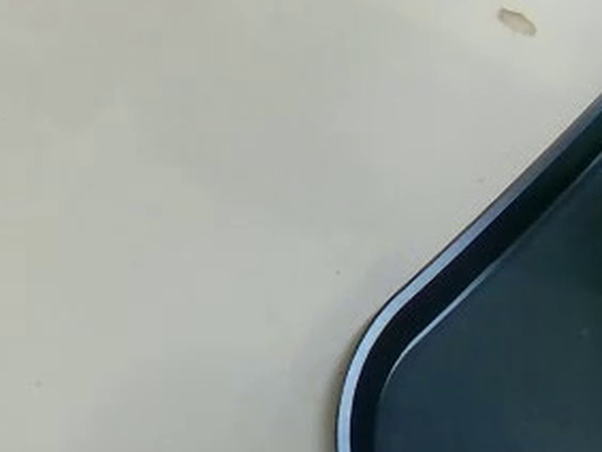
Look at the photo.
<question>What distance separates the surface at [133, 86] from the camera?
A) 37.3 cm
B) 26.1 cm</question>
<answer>B</answer>
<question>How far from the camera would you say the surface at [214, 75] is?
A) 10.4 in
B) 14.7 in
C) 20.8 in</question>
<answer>A</answer>
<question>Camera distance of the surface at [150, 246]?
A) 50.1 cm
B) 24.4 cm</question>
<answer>B</answer>
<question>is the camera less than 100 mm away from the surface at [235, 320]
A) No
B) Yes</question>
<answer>A</answer>
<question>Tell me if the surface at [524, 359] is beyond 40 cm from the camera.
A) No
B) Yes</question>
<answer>A</answer>
